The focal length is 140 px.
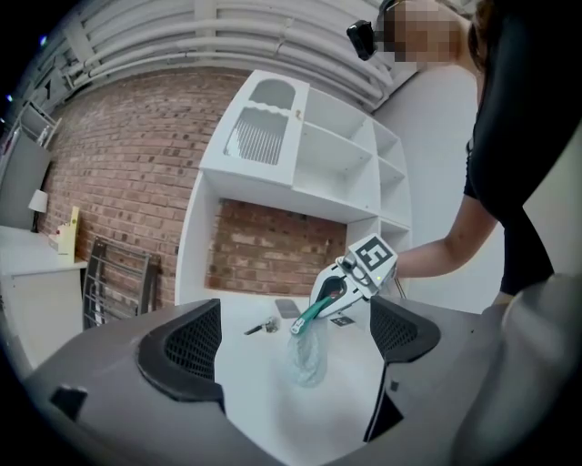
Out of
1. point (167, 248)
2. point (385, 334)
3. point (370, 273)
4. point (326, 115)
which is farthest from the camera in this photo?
point (326, 115)

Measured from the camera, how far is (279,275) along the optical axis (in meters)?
0.712

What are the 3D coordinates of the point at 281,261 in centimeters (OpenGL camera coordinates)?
(-7.8, -15.9, -72.2)

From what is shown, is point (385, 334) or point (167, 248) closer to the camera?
point (385, 334)

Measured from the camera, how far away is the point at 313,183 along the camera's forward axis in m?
0.743

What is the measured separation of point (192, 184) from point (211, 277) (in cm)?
49.3

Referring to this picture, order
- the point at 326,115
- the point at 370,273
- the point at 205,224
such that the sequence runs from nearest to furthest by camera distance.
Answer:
the point at 370,273 < the point at 205,224 < the point at 326,115

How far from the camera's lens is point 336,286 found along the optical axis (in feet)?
0.918

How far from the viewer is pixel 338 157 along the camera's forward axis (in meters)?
0.673

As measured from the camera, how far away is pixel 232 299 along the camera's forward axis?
54.7 centimetres

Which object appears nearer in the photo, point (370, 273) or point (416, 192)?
point (370, 273)

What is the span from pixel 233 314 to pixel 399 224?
87.3 centimetres

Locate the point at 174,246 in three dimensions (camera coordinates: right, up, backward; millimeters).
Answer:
(-610, -71, -555)

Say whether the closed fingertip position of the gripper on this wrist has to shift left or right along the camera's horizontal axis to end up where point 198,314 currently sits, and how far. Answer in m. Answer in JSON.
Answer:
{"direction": "left", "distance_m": 0.056}

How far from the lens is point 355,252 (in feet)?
0.829

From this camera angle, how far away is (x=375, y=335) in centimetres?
7.2

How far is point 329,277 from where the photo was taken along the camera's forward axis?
272mm

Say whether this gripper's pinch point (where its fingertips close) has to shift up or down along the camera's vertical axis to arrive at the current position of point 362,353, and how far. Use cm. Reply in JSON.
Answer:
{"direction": "down", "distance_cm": 33.6}

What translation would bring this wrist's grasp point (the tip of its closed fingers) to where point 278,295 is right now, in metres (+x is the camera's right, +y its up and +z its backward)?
(-0.101, -0.288, -0.588)

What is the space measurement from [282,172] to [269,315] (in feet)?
1.861

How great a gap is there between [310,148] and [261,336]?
0.839m

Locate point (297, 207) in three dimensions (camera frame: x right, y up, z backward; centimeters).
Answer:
(0.8, 11.1, -62.6)

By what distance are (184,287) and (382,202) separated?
110.9 cm

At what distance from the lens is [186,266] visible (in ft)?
1.160

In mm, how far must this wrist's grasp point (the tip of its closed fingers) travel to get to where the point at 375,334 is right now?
61

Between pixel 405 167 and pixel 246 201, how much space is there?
957 mm
